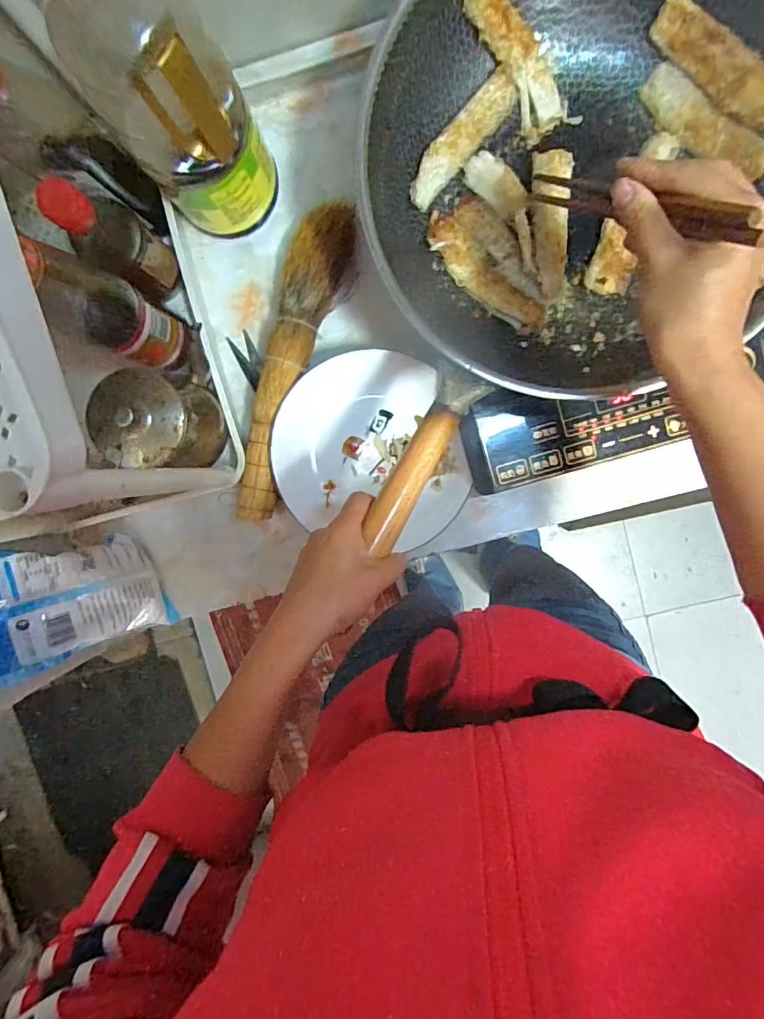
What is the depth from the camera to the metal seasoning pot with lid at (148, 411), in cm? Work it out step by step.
Opposite edges: (85, 420), (225, 421)
Real size across the line of sight ≈ 12.5 cm
Size in the image = √((225 − 85)² + (421 − 420)²) = 140 px
Focal length ≈ 500 px
Depth = focal length × real size / size in the image = 500 × 12.5 / 140 = 44.6 cm
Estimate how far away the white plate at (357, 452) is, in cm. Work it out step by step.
Opposite edges: (395, 352), (395, 552)
Real size across the line of sight ≈ 19.3 cm
Size in the image = 552 − 352 = 200 px
Depth = focal length × real size / size in the image = 500 × 19.3 / 200 = 48.2 cm
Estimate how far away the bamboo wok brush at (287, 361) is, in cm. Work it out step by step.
Opposite edges: (339, 201), (238, 518)
Real size across the line of sight ≈ 31.9 cm
Size in the image = √((339 − 238)² + (518 − 201)²) = 333 px
Depth = focal length × real size / size in the image = 500 × 31.9 / 333 = 47.9 cm
